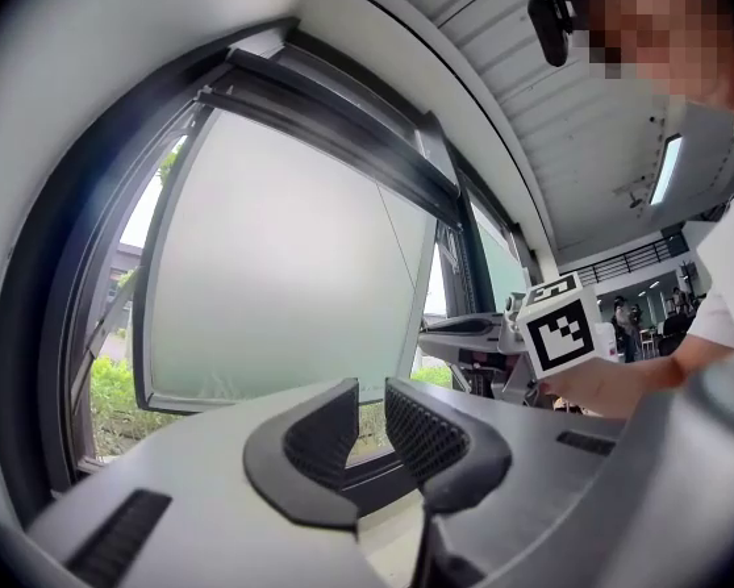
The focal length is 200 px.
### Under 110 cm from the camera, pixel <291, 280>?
yes

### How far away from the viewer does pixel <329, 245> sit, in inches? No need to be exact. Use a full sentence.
The estimated depth of pixel <329, 245> from the camera is 21 in.

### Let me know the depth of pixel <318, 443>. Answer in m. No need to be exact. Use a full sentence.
Along the camera's viewing axis, pixel <318, 443> is 0.07 m out.

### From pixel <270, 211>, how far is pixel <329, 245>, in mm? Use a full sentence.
Going straight from pixel <270, 211> to pixel <329, 245> covers 181 mm.

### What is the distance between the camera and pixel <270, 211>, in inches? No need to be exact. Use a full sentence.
The depth of pixel <270, 211> is 17 in.

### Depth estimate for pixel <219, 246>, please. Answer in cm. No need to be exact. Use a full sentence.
From where the picture was taken, pixel <219, 246> is about 38 cm away.

